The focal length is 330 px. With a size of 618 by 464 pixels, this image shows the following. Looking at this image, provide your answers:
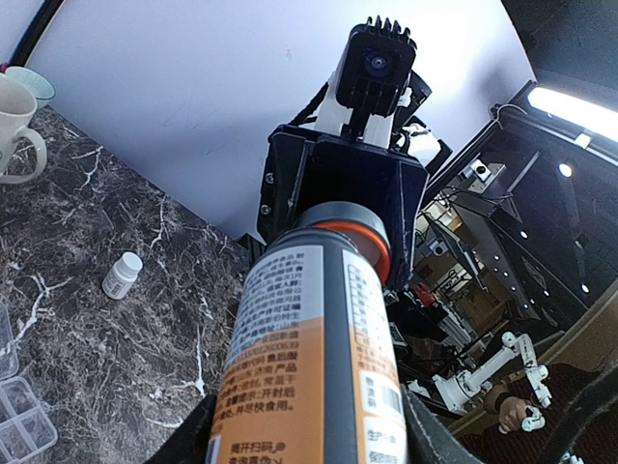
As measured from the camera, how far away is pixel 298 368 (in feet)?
0.23

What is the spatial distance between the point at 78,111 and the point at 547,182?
4.89m

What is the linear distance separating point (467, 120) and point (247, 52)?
0.59 metres

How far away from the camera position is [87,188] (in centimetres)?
46.4

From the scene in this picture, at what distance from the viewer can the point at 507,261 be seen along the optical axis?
5.11 meters

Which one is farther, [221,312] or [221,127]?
[221,127]

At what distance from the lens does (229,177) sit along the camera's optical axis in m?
0.75

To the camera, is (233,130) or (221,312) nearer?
(221,312)

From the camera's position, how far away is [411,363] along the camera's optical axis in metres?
3.24

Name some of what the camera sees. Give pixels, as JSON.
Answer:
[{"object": "white mug", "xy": [14, 127]}]

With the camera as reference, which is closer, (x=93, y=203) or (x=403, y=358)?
(x=93, y=203)

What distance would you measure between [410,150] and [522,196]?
495.3 cm

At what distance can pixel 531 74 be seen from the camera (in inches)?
29.01

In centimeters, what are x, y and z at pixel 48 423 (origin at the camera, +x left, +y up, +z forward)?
(21.2, -16.0, 18.9)

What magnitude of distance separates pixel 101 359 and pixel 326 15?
0.73 metres

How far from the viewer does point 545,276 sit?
169.68 inches

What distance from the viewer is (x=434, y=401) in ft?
2.90

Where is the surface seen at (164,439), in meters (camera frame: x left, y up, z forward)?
(0.032, -0.049, 0.064)
